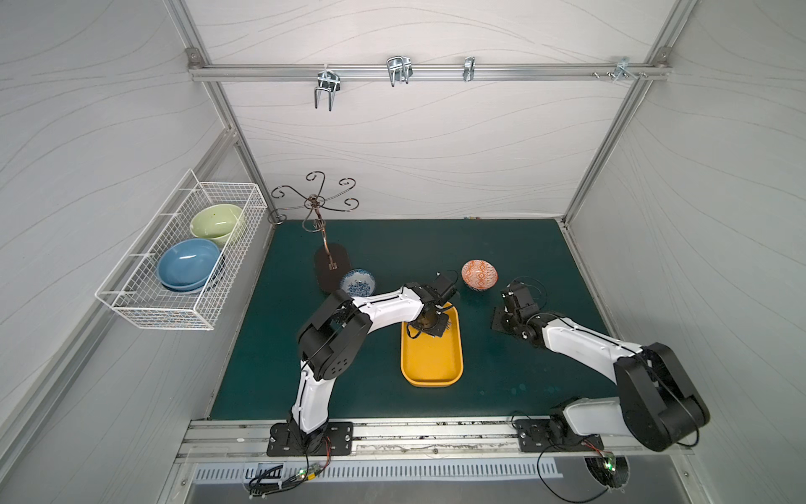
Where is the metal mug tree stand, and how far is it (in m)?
(315, 203), 0.839 m
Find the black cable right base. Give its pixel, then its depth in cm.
(544, 445), 74.0 cm
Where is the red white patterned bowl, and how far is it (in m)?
(479, 274), 1.058 m
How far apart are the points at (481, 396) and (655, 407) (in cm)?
45.2
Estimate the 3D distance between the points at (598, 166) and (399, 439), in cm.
105.5
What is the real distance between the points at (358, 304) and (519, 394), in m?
0.567
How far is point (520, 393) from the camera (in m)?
0.830
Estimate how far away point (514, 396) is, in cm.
82.7
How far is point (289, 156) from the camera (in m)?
1.052
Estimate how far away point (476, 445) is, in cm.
74.5
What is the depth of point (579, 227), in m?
1.213
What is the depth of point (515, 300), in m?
0.728
